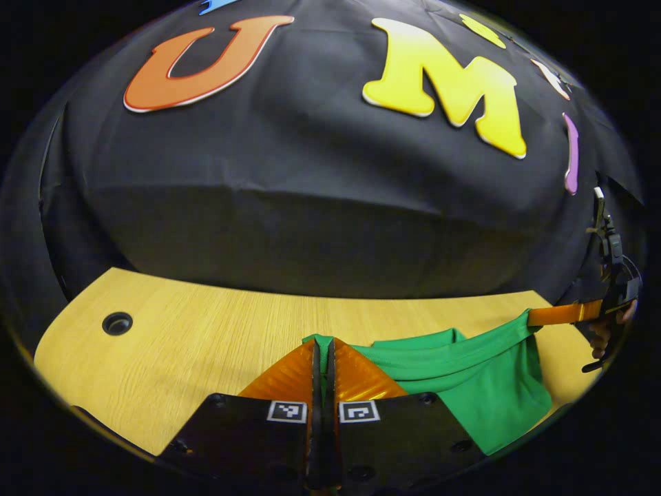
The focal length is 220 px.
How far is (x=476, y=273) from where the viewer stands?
14.78 inches

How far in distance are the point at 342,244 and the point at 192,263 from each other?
0.232 metres

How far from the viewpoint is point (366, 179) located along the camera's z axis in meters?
0.273

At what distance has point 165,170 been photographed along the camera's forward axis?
0.228m

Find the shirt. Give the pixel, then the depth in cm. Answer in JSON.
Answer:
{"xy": [482, 372], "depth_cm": 18.8}

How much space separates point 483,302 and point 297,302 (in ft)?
1.242

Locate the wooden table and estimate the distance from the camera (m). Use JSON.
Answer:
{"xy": [193, 337], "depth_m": 0.204}

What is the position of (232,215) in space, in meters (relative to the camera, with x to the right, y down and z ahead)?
(-0.130, -0.050, 0.270)

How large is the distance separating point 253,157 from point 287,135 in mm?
53

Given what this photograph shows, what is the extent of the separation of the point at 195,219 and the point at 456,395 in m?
0.415

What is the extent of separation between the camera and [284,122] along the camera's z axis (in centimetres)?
23.5

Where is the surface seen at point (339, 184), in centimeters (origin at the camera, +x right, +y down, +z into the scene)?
(1.2, -9.3, 27.3)

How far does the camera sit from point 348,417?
5.5 cm

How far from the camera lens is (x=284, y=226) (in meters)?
0.287

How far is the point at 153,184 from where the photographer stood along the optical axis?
0.760ft

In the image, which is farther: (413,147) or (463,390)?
(413,147)

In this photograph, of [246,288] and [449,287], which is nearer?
[246,288]

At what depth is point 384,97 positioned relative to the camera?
0.758ft

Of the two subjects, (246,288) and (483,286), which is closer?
(246,288)
